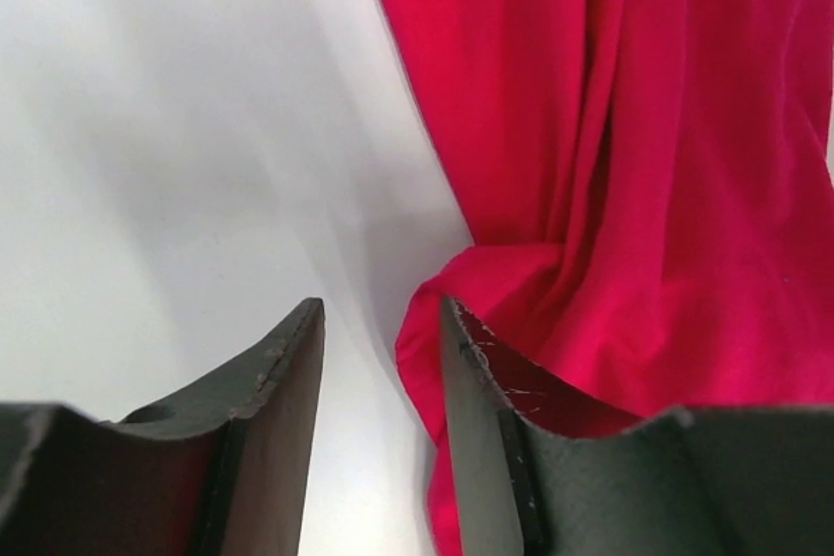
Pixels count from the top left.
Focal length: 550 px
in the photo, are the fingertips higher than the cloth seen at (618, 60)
no
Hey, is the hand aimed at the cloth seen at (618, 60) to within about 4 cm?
no
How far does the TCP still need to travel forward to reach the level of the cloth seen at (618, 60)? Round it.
6 cm
